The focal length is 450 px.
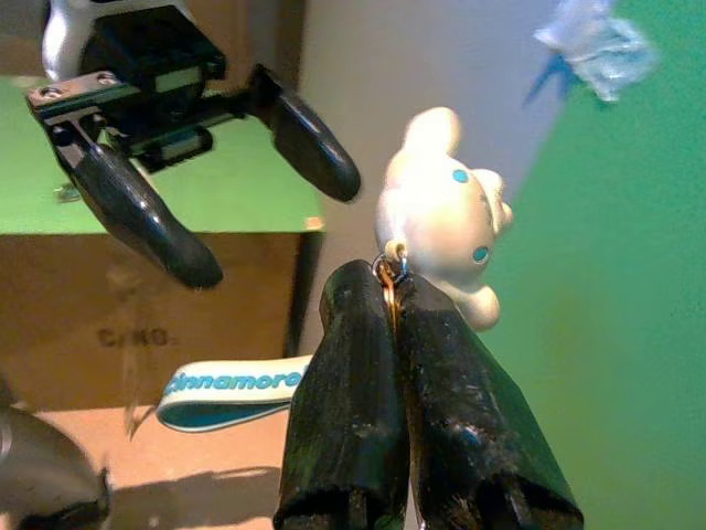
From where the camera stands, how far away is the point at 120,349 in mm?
779

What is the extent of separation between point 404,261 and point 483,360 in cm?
3.8

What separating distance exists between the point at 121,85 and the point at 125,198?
0.046 metres

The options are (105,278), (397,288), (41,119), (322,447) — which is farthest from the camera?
(105,278)

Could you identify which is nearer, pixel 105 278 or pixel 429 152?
pixel 429 152

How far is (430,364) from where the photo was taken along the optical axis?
66mm

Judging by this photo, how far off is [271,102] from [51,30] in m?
0.084

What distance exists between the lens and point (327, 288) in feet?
0.320

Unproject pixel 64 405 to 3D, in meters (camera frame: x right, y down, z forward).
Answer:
(-0.579, 0.304, 0.891)

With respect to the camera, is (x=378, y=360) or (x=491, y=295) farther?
(x=491, y=295)

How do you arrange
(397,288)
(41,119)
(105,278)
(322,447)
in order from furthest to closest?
(105,278), (41,119), (397,288), (322,447)

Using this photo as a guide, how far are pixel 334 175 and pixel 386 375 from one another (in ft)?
0.437

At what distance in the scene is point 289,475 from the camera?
0.058m

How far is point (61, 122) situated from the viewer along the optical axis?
0.489 ft

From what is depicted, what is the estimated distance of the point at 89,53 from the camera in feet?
0.551

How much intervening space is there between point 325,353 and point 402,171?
60 mm

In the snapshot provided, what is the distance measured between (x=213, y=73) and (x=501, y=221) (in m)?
0.126

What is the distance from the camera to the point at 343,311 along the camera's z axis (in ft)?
0.257

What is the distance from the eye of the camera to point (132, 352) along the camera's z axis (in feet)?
2.586

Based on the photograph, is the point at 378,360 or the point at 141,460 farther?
the point at 141,460

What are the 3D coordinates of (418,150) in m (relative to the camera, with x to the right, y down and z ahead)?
(0.017, -0.027, 0.118)

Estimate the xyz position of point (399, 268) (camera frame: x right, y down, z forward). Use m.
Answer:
(0.011, 0.003, 0.100)

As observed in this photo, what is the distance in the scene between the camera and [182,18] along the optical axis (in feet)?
0.571
